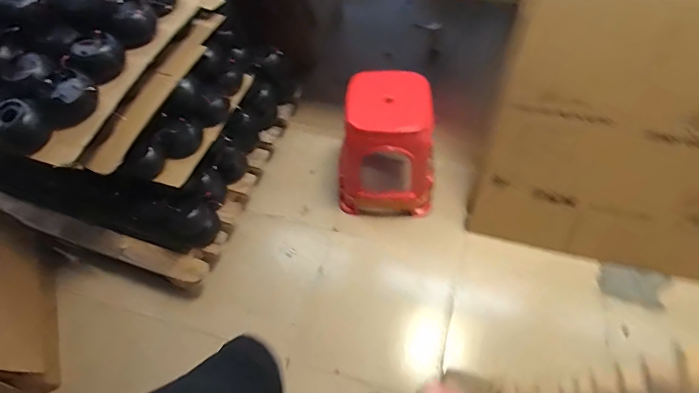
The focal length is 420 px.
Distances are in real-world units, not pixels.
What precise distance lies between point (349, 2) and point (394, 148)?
94.7cm

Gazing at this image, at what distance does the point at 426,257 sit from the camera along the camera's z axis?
155.9cm

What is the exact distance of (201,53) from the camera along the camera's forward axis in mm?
1293

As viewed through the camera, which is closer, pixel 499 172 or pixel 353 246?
pixel 499 172

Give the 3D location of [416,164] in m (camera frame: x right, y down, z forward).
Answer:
(0.225, -0.109, 1.419)

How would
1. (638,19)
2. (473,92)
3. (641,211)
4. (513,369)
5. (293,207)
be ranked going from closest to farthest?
(638,19) < (641,211) < (513,369) < (293,207) < (473,92)

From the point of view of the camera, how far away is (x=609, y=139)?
1.249 metres

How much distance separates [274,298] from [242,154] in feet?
1.743

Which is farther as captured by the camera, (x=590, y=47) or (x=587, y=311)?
(x=587, y=311)

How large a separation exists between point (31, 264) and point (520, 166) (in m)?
1.682

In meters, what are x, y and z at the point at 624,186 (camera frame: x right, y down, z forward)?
(0.850, -0.032, 1.308)

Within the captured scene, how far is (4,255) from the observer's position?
1410mm

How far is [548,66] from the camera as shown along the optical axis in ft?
3.827

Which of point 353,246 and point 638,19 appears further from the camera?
point 353,246

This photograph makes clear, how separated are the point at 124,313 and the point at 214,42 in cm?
98.3

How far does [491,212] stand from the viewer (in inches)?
58.13

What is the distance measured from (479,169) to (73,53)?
1.218 m

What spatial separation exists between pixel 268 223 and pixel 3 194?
97.3cm

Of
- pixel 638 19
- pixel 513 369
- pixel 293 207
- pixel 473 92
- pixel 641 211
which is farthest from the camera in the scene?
pixel 473 92

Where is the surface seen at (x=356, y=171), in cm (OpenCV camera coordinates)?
(2.3, -8.7, 148.6)

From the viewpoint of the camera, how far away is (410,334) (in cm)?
139.4

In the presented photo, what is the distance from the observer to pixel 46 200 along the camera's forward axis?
154.2 centimetres

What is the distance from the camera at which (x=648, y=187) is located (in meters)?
1.280
